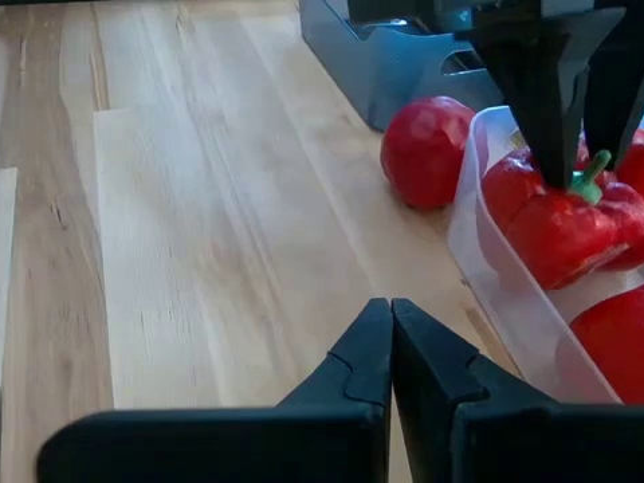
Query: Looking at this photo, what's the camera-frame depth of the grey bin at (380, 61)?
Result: 279 mm, roughly.
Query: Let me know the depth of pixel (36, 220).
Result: Pixel (36, 220) sits about 260 mm away.
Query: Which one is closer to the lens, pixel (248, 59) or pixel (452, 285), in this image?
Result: I'd say pixel (452, 285).
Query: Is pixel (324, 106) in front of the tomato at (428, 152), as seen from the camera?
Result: no
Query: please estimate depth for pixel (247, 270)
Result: Roughly 246 mm.
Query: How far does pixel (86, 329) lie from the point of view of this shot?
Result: That's 220 mm.
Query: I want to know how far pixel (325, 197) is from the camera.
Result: I'd say 285 mm.
